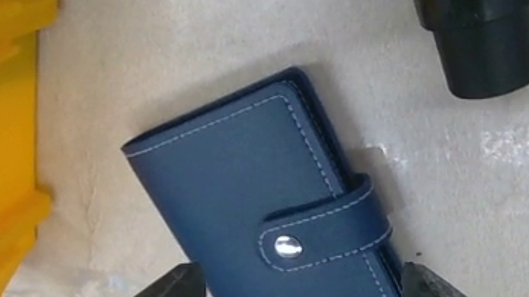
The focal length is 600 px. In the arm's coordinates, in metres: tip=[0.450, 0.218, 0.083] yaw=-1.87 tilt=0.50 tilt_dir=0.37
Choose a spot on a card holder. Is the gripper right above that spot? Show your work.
Card holder: at (249, 177)
Spot straight below the gripper: (354, 190)
Error right in the image ≈ -0.036 m
Error up in the image ≈ 0.000 m
Image right, in the arm's axes = (cos(yaw), sin(yaw)) = (cos(-1.87), sin(-1.87)) = (-0.295, -0.956)
Image up, in the arm's axes = (-sin(yaw), cos(yaw)) = (0.956, -0.295)
Move = error right × image right + error up × image up = -0.036 × (-0.295, -0.956) + 0.000 × (0.956, -0.295) = (0.011, 0.034) m
Target = tip + move = (0.450, 0.218) + (0.011, 0.034) = (0.461, 0.252) m
Length of the move = √(0.011² + 0.034²) = 0.036 m
Lined up (within 0.02 m)? 0.036 ≥ 0.02, so no
